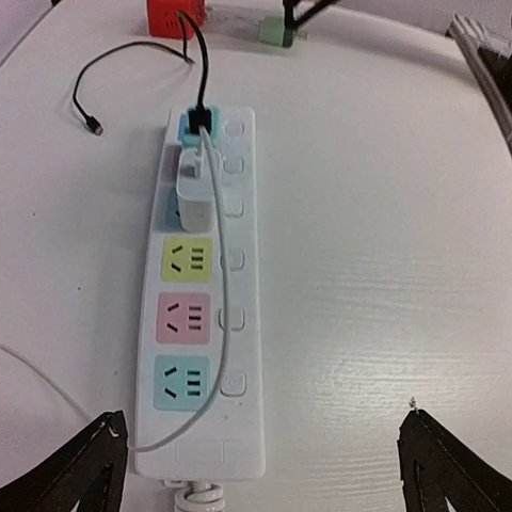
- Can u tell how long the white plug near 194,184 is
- 5.8 centimeters
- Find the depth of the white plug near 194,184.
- 22.1 centimeters
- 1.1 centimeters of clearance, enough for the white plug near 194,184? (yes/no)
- no
